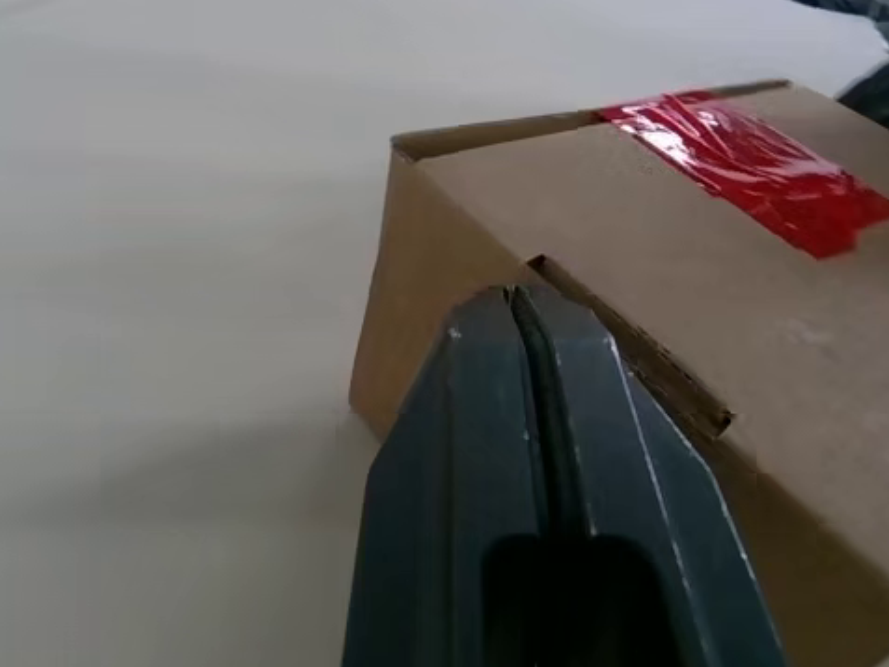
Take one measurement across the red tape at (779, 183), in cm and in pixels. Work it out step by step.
Physical size ≈ 5.3 cm
Edge pixels: (648, 101), (858, 233)
Apparent size = √((858 − 648)² + (233 − 101)²) = 248 px
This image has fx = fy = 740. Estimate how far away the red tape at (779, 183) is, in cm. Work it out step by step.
Depth = focal length × physical size ÷ apparent size = 740 × 5.3 ÷ 248 = 15.8 cm
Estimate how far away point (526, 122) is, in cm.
13.9
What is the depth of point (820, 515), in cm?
7.9
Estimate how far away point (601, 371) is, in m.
0.07
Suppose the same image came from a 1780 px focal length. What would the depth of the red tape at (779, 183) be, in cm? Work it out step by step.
Depth = focal length × physical size ÷ apparent size = 1780 × 5.3 ÷ 248 = 38.0 cm
